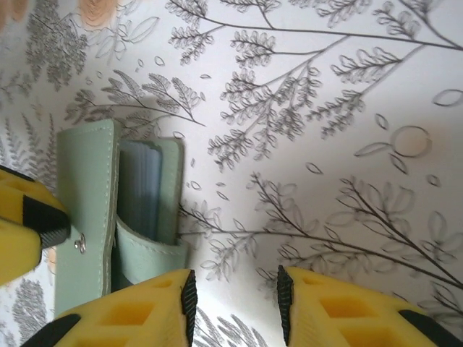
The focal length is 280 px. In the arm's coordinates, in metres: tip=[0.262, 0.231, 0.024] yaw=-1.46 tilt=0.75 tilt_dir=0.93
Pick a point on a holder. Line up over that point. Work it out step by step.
Holder: pixel (87, 210)
Going straight down, the gripper lands at: (255, 271)
Error right in the image: about -0.074 m
Error up in the image: about 0.022 m
Image right, in the arm's axes = (cos(yaw), sin(yaw)) = (cos(-1.46), sin(-1.46)) = (0.111, -0.994)
Image up, in the arm's axes = (-sin(yaw), cos(yaw)) = (0.994, 0.111)
Move = error right * image right + error up * image up = -0.074 * (0.111, -0.994) + 0.022 * (0.994, 0.111) = (0.014, 0.076) m
New position = tip + move = (0.262, 0.231) + (0.014, 0.076) = (0.276, 0.307) m
Distance to move = sqrt(0.014^2 + 0.076^2) = 0.077 m
Lined up before the move (within 0.02 m)? 0.077 >= 0.02, so no
